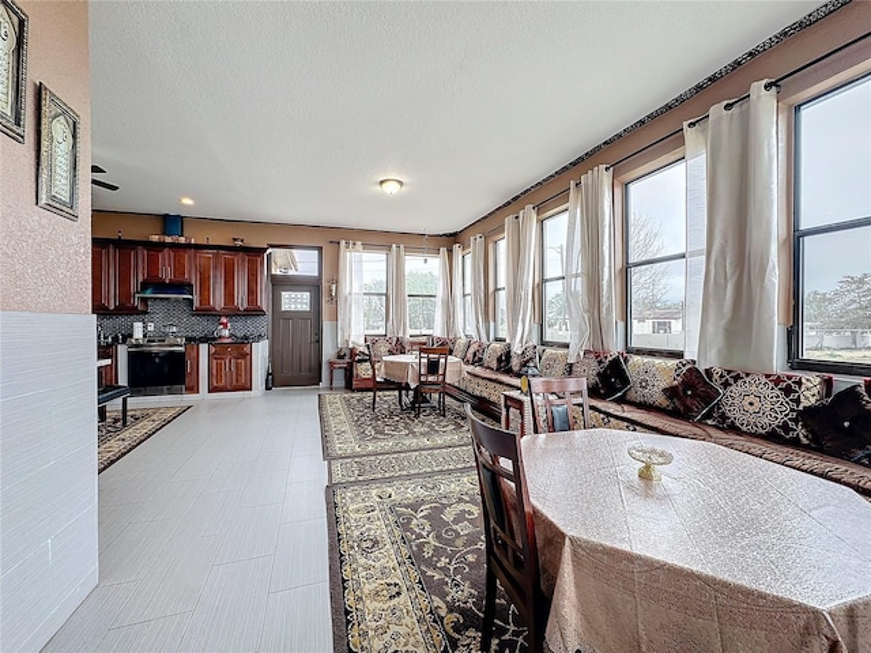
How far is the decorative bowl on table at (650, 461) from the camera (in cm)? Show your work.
Endpoints: (628, 454), (672, 454)
Real span ≈ 15.1 cm
Span in the image = 672 - 628 = 44 px
Focal length ≈ 390 px
Distance = focal length · real span / span in the image = 390 · 15.1 / 44 = 133.8 cm
